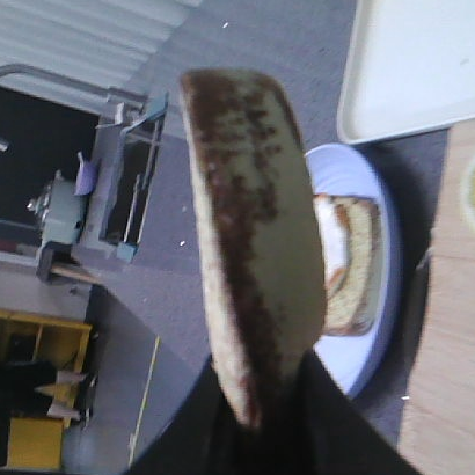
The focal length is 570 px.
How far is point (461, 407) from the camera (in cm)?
30.0
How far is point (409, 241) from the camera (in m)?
0.395
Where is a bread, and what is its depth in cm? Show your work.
Pixel: (257, 226)
Edges: (240, 71), (277, 413)
Apparent size = √((277 − 240)² + (413 − 71)²) = 344 px
Physical size ≈ 5.9 cm
Depth = focal length × physical size / apparent size = 570 × 5.9 / 344 = 9.8 cm
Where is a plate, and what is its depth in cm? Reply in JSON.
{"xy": [342, 172], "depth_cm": 45.5}
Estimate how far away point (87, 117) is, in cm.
221.6
